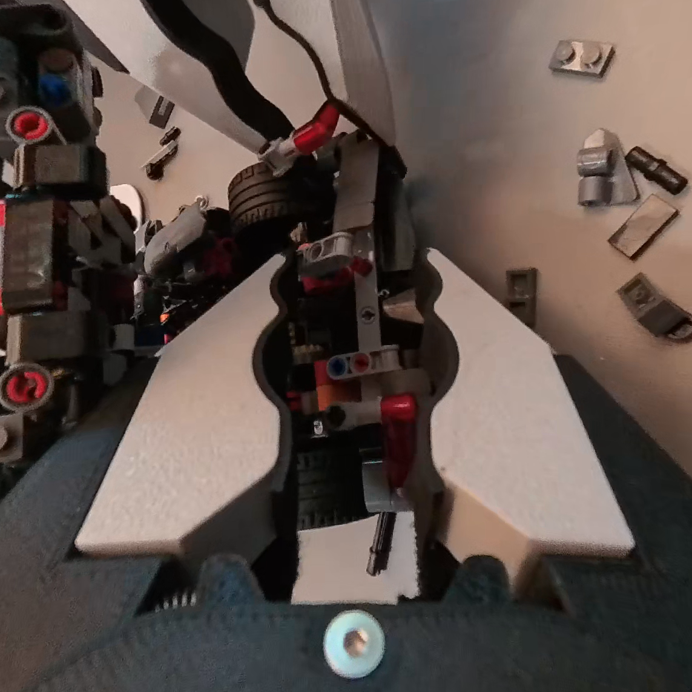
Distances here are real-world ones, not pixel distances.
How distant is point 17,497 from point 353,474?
9.6 centimetres

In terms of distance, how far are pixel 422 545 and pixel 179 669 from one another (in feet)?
0.39

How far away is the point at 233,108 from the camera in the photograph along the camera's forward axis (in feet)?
0.45

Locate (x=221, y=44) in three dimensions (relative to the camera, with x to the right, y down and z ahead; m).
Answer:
(-0.036, -0.087, 0.133)

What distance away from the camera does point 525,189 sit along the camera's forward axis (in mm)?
147

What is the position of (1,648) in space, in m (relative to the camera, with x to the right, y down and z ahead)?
(-0.037, 0.032, 0.056)

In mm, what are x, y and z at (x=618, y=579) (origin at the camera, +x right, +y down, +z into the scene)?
(33, 27, 60)

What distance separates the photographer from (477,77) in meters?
0.16

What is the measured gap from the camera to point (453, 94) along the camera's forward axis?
16.4 centimetres

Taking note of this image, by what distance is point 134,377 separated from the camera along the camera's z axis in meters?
0.09

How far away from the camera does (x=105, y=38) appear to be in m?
0.13

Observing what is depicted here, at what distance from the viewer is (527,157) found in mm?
147

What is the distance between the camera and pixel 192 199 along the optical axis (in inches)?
10.86

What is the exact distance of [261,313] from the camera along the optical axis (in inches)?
4.14
